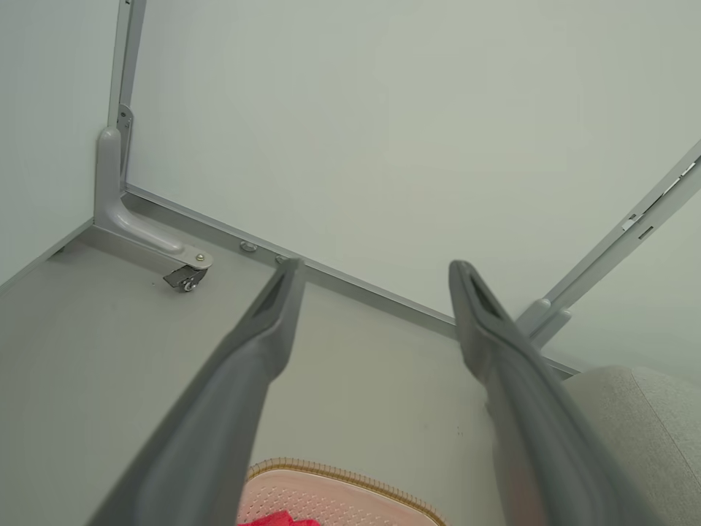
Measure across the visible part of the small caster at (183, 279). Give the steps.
Physical size ~ 6.1 cm
Endpoints: (172, 286), (205, 268)
Size in pixels = sqrt((205 - 172)**2 + (286 - 268)**2) = 38 px
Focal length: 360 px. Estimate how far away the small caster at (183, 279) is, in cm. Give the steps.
Depth = focal length * physical size / size in pixels = 360 * 6.1 / 38 = 57.8 cm
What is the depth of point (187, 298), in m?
0.640
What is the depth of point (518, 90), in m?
0.563
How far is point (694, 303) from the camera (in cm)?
79.5
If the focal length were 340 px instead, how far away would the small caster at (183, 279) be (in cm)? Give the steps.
Depth = focal length * physical size / size in pixels = 340 * 6.1 / 38 = 54.6 cm
